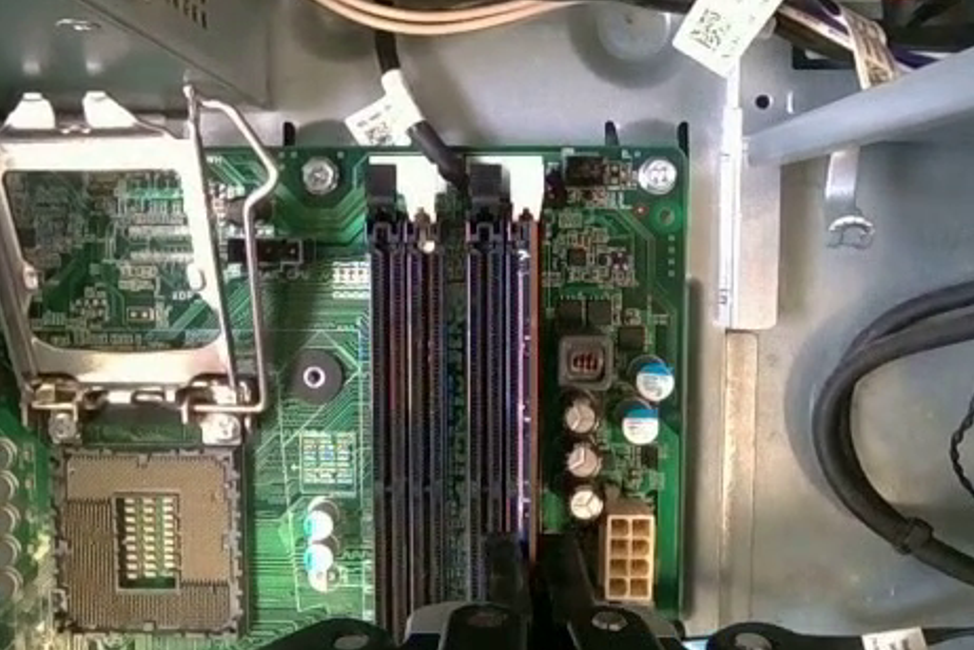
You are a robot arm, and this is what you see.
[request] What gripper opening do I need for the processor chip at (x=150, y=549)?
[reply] 0.039 m
